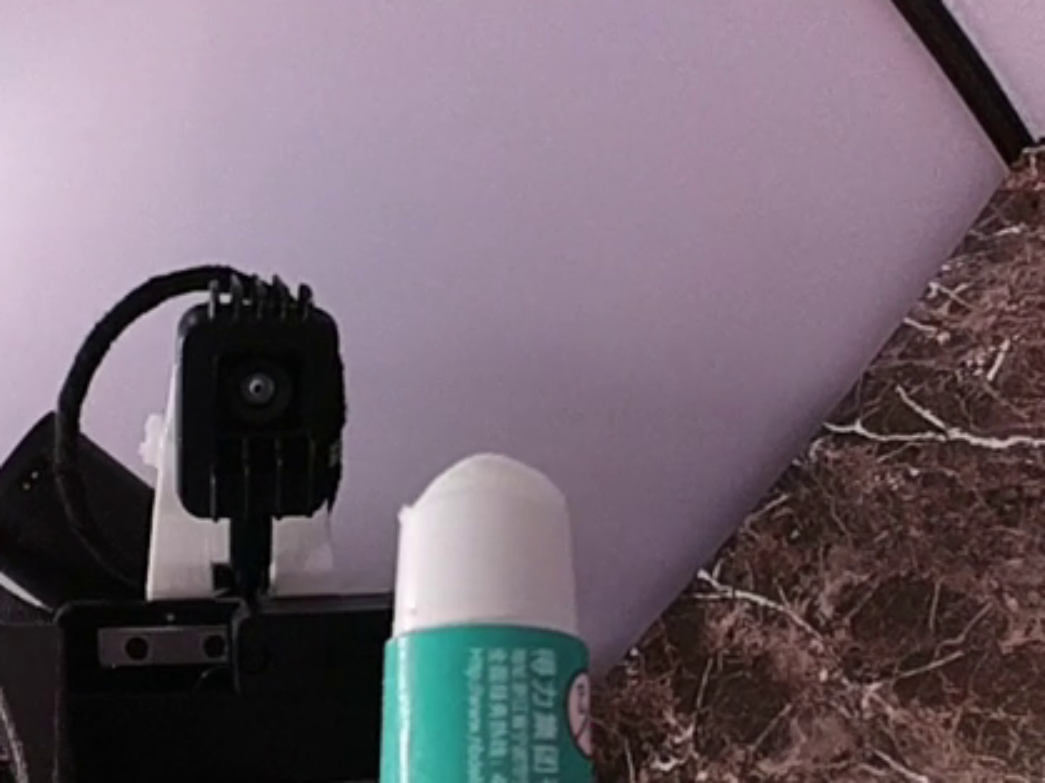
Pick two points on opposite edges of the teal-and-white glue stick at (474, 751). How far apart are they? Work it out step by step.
Physical size: about 2.1 cm
Opposite edges: (384, 750), (589, 753)
Size in the image = sqrt((589 - 384)^2 + (753 - 750)^2) = 205 px
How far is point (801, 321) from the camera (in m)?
0.701
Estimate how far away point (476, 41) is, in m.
0.592
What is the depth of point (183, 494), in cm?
18.8
